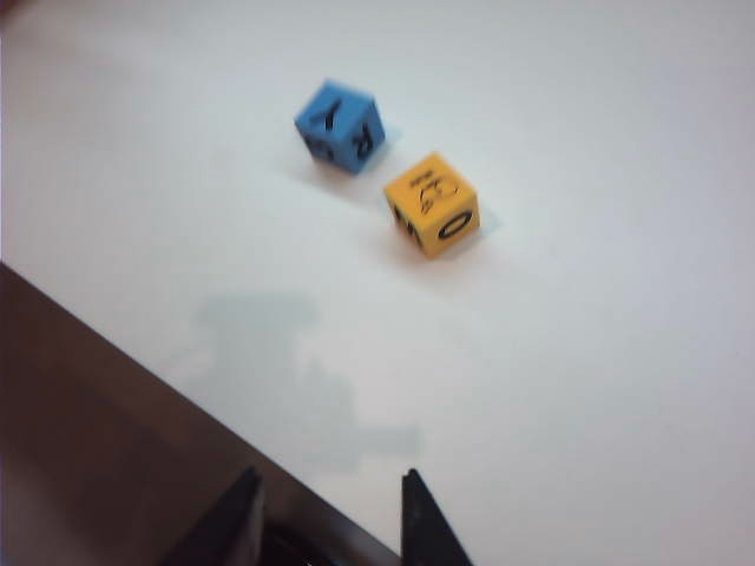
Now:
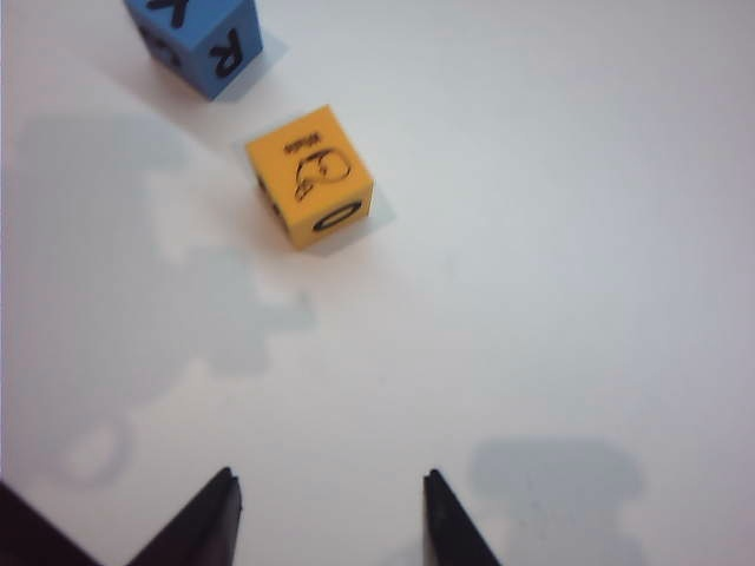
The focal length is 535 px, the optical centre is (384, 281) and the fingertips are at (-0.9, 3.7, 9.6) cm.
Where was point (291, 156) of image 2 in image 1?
[415, 187]
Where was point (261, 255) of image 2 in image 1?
[403, 268]
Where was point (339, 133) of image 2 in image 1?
[446, 166]
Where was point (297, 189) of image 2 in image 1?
[422, 207]
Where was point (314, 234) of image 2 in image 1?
[440, 241]
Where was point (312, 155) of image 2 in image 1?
[429, 183]
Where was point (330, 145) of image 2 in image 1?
[441, 174]
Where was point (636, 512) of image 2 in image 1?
out of view
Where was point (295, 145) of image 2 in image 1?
[417, 180]
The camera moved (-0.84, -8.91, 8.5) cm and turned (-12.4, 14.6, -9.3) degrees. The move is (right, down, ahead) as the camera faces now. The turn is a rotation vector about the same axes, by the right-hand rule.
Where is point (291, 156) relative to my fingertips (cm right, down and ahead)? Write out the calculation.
Same point in image 1: (415, 187)
Lens distortion: small
Without the rotation = (415, 187) rotated by (12.4, -14.6, 9.3) degrees = (301, 54)
Disparity in y = 54 − 156 = -102 px
Pixels from centre = 54 − 281 = -227 px
Depth = (focal length × move down − pixels from centre × move ahead) ÷ disparity = (535 × (-8.91) − (-227) × 8.5) ÷ (-102) = (-4766.85 − (-1929.5)) ÷ (-102) = -2837.35 ÷ (-102) = 27.8 cm
Right of the camera = (x − centre x) × depth ÷ focal length = (291 − 384) × 27.8 ÷ 535 = -4.8 cm
Down from the camera = (y − centre y) × depth ÷ focal length = (156 − 281) × 27.8 ÷ 535 = -6.5 cm
Offset = (right, down, depth) − fingertips = (-4.8, -6.5, 27.8) − (-0.9, 3.7, 9.6) = (-3.9, -10.2, 18.2) cm
Between the fingers? no
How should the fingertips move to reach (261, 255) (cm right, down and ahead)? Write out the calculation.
Same point in image 1: (403, 268)
Lens distortion: small
Without the rotation = (403, 268) rotated by (12.4, -14.6, 9.3) degrees = (275, 140)
Disparity in y = 140 − 255 = -115 px
Pixels from centre = 140 − 281 = -141 px
Depth = (focal length × move down − pixels from centre × move ahead) ÷ disparity = (535 × (-8.91) − (-141) × 8.5) ÷ (-115) = (-4766.85 − (-1198.5)) ÷ (-115) = -3568.35 ÷ (-115) = 31.0 cm
Right of the camera = (x − centre x) × depth ÷ focal length = (261 − 384) × 31.0 ÷ 535 = -7.1 cm
Down from the camera = (y − centre y) × depth ÷ focal length = (255 − 281) × 31.0 ÷ 535 = -1.5 cm
Offset = (right, down, depth) − fingertips = (-7.1, -1.5, 31.0) − (-0.9, 3.7, 9.6) = (-6.2, -5.2, 21.4) cm
Between the fingers? no
